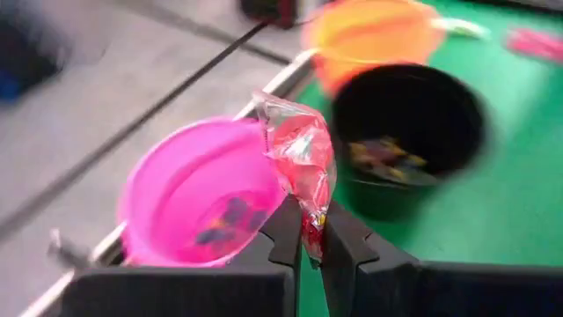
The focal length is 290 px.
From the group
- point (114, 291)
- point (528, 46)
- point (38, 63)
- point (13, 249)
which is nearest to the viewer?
point (114, 291)

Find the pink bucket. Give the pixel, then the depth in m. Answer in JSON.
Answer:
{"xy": [198, 195], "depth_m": 0.326}

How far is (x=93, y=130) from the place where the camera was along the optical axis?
1798 mm

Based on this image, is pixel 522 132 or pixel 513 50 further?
pixel 513 50

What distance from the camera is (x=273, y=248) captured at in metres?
0.07

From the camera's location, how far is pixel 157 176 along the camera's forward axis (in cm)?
28.2

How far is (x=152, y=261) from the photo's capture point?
0.21m

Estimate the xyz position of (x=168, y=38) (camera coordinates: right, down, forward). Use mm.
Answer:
(-947, -1010, 2333)

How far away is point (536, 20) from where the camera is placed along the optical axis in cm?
48.1

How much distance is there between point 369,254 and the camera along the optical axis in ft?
0.21

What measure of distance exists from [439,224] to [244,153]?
0.23 metres

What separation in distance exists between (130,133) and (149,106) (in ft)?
0.74

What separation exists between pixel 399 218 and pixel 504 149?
17.4 cm

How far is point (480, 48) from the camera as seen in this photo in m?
0.46

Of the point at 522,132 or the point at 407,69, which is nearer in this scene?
the point at 407,69

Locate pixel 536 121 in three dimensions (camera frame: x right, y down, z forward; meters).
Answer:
(0.330, -0.051, 0.368)

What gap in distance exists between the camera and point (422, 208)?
32.5 centimetres

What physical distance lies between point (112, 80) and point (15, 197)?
98.4 centimetres
